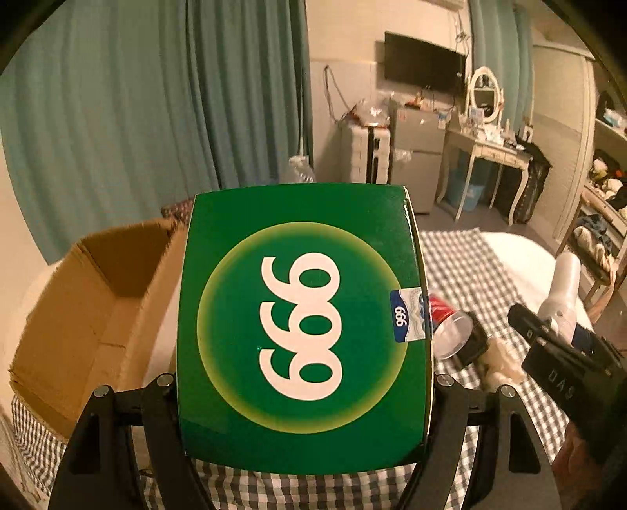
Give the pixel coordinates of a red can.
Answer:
(451, 325)

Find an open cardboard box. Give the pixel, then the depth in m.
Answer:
(98, 305), 0.300 m

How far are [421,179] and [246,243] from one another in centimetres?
171.0

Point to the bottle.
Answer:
(560, 290)

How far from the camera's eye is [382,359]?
0.067 metres

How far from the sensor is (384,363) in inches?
2.60

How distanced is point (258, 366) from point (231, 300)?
2.2 centimetres

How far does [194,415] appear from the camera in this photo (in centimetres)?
6.1

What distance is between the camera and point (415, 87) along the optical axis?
1.276 m

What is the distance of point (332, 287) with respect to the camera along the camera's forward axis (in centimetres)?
7.5

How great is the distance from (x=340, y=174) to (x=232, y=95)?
107.8cm

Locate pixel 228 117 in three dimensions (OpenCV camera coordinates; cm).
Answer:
(-58.4, -117.8, 155.6)

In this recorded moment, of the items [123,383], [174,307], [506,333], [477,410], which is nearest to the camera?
[477,410]

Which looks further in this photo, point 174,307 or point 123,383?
point 174,307

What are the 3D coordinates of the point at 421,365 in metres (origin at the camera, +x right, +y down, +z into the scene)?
(0.037, 0.030, 0.065)

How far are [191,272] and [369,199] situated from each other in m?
0.070

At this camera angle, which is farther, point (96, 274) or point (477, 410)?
point (96, 274)

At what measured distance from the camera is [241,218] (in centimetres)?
8.4

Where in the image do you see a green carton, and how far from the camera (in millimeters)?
[301,325], 71 millimeters

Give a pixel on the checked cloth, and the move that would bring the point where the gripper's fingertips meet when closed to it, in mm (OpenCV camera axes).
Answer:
(470, 266), offset (313, -39, 243)

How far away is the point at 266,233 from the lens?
0.081 metres

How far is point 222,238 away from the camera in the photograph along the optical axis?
0.081 meters
